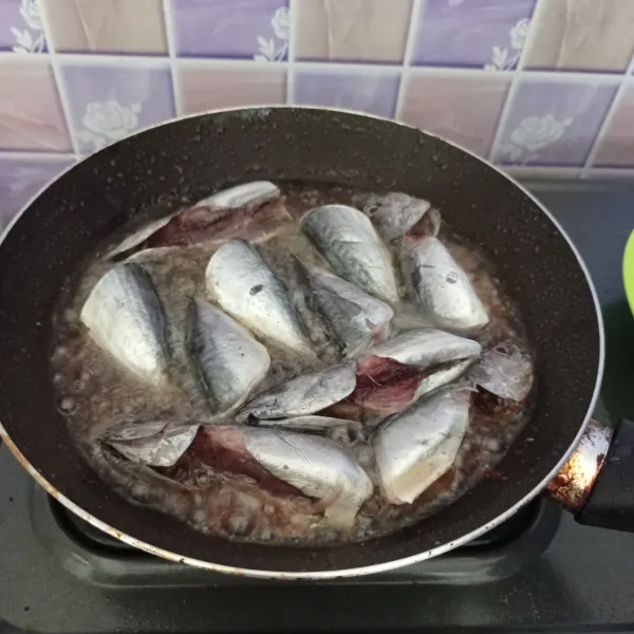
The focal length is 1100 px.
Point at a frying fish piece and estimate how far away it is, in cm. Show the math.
Location: (293, 466)
Opposite edges: (202, 430), (371, 493)
Apparent size = sqrt((371 - 202)**2 + (493 - 430)**2) = 180 px
True size ~ 8.0 cm
Depth = focal length * true size / apparent size = 1100 * 8.0 / 180 = 48.9 cm
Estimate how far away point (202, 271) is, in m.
0.572
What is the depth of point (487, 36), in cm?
58.7
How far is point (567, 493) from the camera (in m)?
0.492
